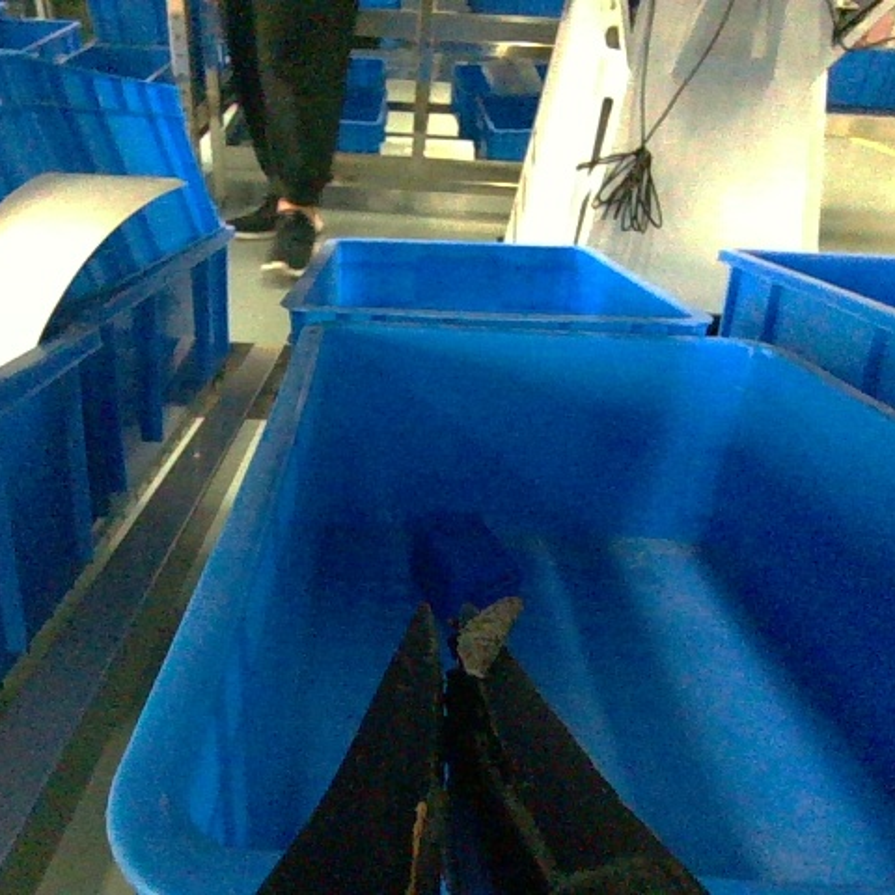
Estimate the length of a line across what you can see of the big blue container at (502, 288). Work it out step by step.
Real size ≈ 32.0 cm
Edge pixels: (295, 288), (655, 288)
Size in pixels = 655 − 295 = 360 px
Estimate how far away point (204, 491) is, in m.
0.610
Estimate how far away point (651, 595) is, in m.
0.509
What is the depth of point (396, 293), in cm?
95.9
